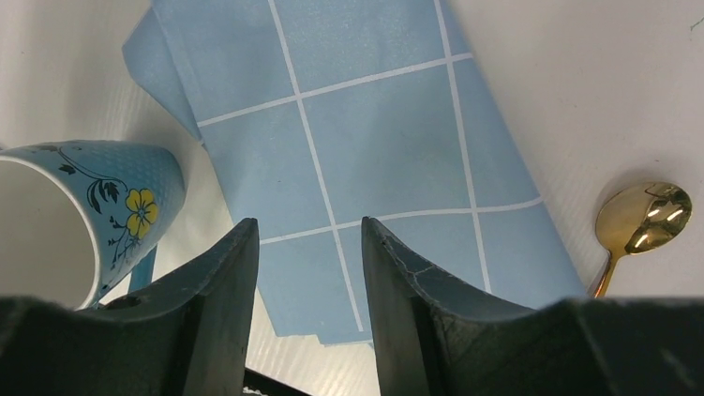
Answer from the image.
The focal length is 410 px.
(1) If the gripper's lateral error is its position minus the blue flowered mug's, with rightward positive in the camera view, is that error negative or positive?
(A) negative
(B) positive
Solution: B
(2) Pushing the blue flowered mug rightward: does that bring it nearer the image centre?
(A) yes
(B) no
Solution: A
